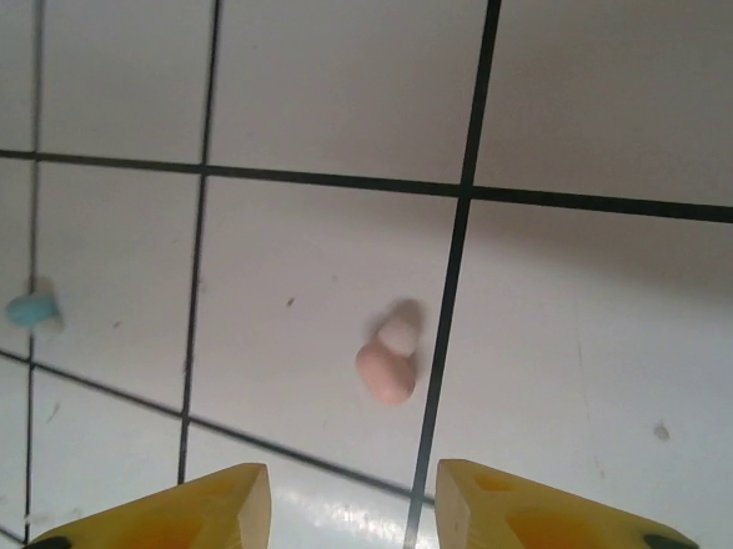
Judging by the picture, is the gripper right of the pink earbud seen at (386, 367) or left of it?
Left
Which way do you shift the gripper sideways to narrow the gap between it and the light blue earbud seen at (30, 308)?
Left
Suppose the pink earbud seen at (386, 367) doesn't move. Would the light blue earbud seen at (30, 308) have to travel farther from the camera or closer to the camera to reach it?
Closer
